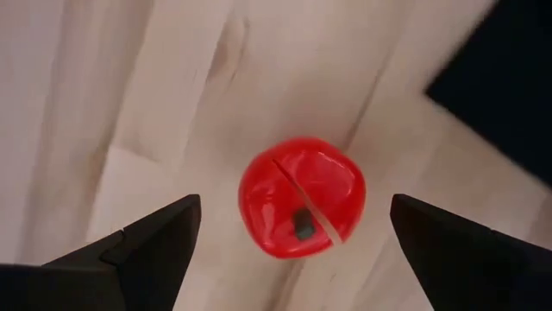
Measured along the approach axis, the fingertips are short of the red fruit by 0.6 in.
